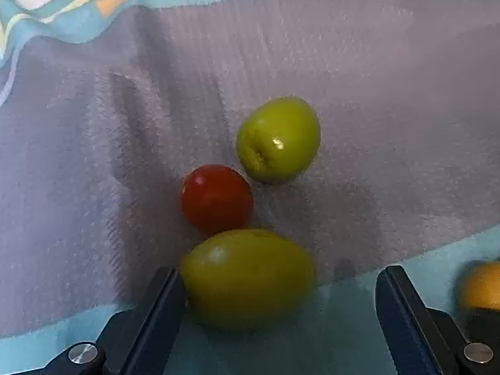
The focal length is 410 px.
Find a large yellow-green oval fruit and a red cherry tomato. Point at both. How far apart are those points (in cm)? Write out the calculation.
Large yellow-green oval fruit: pixel (243, 277), depth ~ 12.2 cm
Red cherry tomato: pixel (218, 197), depth ~ 14.9 cm
Offset in the image plane ~ 2.6 cm
Depth offset = 14.9 - 12.2 = 2.7 cm
Straight-line distance = sqrt(offset in the image plane**2 + depth offset**2) = sqrt(2.6**2 + 2.7**2) = 3.7 cm
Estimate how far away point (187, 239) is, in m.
0.148
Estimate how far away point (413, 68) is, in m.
0.228
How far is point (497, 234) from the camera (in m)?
0.170
